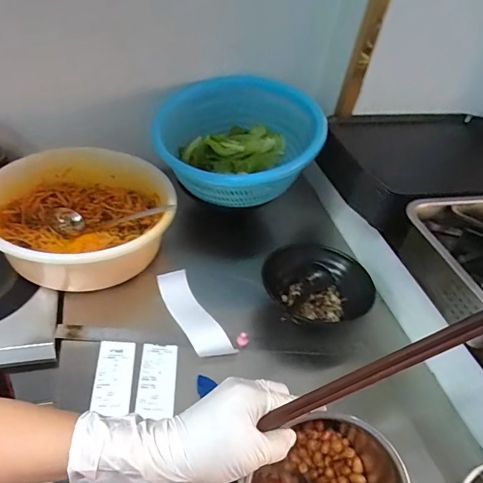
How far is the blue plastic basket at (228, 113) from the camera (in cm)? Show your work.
Edges: (151, 137), (326, 137)
Real size: about 37.8 cm
Apparent size = 326 - 151 = 175 px
Focal length: about 400 px
Depth = focal length * real size / apparent size = 400 * 37.8 / 175 = 86.4 cm
